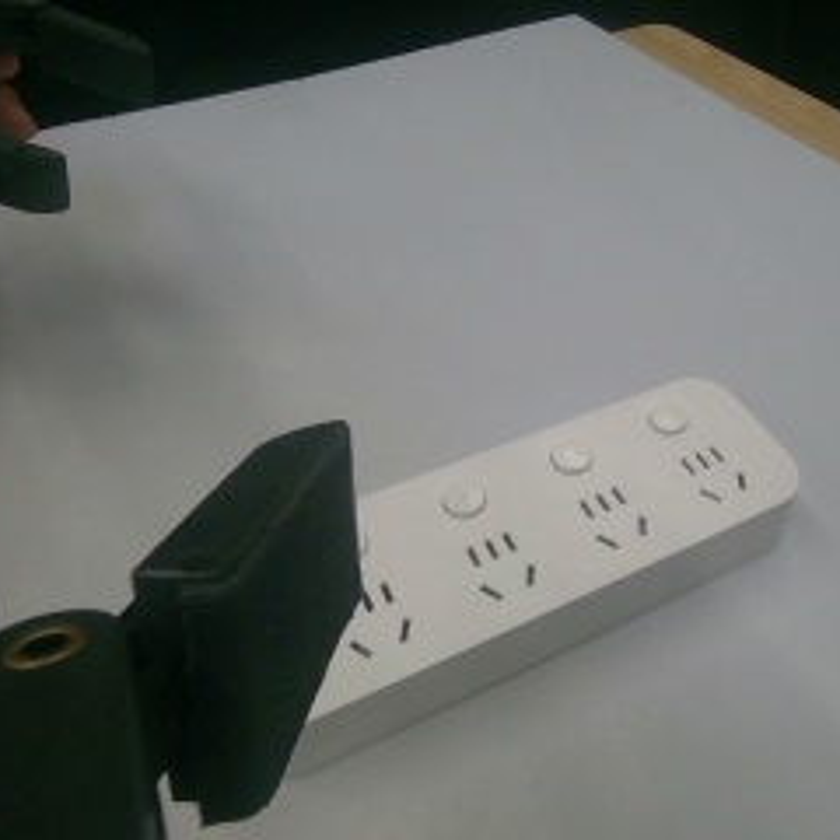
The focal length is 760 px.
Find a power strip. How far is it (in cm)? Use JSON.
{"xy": [544, 537], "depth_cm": 25.1}
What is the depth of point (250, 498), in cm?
8.0
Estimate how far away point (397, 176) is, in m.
0.469
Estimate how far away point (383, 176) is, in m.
0.469
